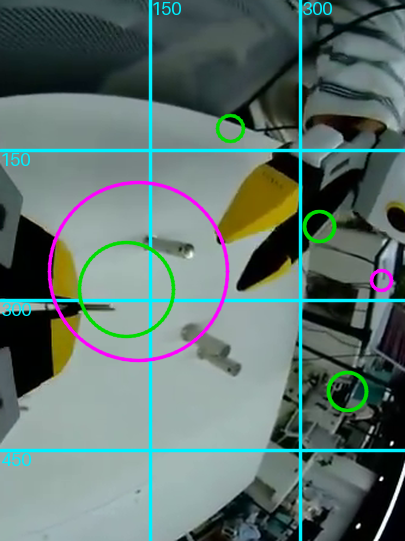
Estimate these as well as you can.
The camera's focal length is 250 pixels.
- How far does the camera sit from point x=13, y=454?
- The depth of point x=13, y=454 is 169 millimetres.
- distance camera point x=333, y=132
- As far as I can tell, point x=333, y=132 is 113 millimetres from the camera.
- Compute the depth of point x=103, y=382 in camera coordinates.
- Point x=103, y=382 lies at roughly 248 millimetres from the camera.
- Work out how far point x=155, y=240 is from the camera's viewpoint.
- From the lens, point x=155, y=240 is about 244 millimetres away.
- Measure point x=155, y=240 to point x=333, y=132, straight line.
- The Euclidean distance from point x=155, y=240 to point x=333, y=132 measures 183 millimetres.
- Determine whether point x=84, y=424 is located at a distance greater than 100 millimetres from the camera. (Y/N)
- Y
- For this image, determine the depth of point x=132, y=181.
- The distance between the lens and point x=132, y=181 is 231 millimetres.
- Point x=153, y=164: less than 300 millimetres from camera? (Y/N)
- Y
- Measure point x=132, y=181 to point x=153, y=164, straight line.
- The distance of point x=132, y=181 from point x=153, y=164 is about 31 millimetres.
